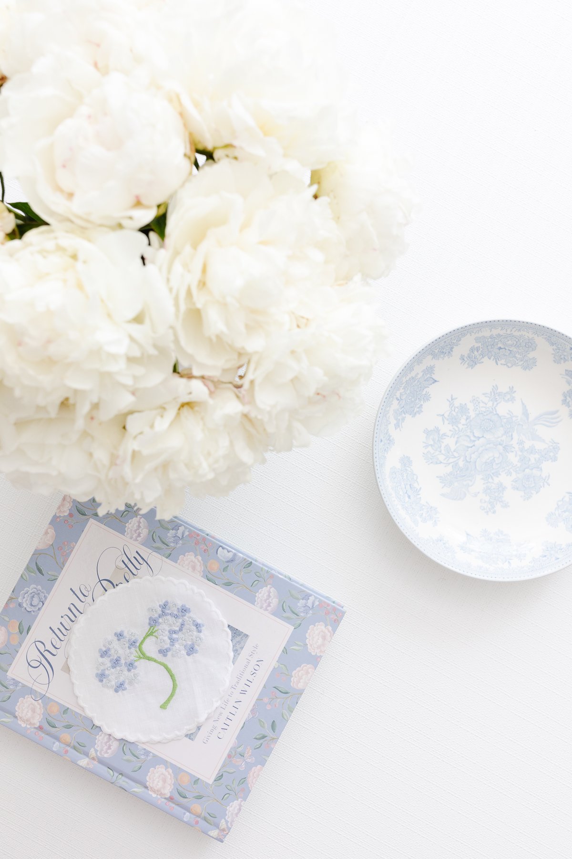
[request] checking depth order, the white peony flower at (243, 261) or the embroidered coaster at (150, 660) nearer the camera? Answer in a sentence.
[reply] Of the embroidered coaster at (150, 660) and the white peony flower at (243, 261), the one nearer the lens is the white peony flower.
[request] How wide is the embroidered coaster at (150, 660), so I know how far to open the claw? Round it. Answer in a sentence.
[reply] The span of the embroidered coaster at (150, 660) from edge to edge is 6 in.
[request] how wide is the white peony flower at (243, 261), more than 10 in? Return a boolean.
[reply] False
[request] Measure the embroidered coaster at (150, 660) to the white peony flower at (243, 261), straight line. Round it. Answer in a sentence.
[reply] The 3D distance between the embroidered coaster at (150, 660) and the white peony flower at (243, 261) comes to 18 in.
